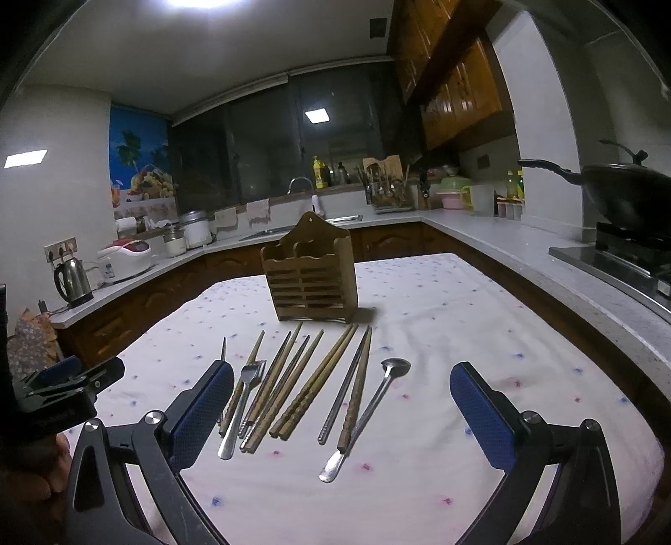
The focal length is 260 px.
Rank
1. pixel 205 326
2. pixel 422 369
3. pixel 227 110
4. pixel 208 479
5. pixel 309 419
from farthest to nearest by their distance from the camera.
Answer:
pixel 227 110
pixel 205 326
pixel 422 369
pixel 309 419
pixel 208 479

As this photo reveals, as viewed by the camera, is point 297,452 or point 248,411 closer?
point 297,452

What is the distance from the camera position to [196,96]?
1.646 m

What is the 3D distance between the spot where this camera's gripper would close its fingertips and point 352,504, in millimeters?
120

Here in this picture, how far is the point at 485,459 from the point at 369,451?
0.322 ft

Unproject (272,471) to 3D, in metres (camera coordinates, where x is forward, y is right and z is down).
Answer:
(0.172, -0.058, 0.155)

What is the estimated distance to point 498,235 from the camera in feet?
2.138

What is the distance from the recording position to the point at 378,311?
439mm

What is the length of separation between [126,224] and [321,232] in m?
1.792

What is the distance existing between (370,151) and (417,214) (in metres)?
0.813

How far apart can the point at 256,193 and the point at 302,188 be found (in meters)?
0.500

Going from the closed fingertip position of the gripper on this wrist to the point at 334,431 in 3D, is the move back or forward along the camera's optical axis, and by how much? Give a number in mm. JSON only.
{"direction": "forward", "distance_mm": 83}

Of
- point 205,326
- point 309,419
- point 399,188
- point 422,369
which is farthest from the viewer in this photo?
point 399,188

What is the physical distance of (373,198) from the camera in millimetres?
1693

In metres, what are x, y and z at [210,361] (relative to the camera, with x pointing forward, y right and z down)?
(0.350, -0.200, 0.113)

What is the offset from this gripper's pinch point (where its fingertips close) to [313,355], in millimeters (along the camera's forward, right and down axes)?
(212, -39, 55)

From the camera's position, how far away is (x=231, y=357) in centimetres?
35.8

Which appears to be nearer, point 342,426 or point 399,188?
point 342,426

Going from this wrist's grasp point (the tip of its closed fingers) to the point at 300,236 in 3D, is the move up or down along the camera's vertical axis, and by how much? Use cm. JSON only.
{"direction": "up", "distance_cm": 13.0}

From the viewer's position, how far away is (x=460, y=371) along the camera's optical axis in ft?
0.317

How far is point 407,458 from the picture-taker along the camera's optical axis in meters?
0.171

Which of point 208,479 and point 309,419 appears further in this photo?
point 309,419

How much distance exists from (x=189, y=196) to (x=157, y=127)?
33.58 inches

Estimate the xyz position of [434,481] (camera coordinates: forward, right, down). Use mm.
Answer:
(144, 70, 144)

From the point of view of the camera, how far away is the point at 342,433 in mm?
208

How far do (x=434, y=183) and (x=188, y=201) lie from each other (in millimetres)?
2252

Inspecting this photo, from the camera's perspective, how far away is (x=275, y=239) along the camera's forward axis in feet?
4.849
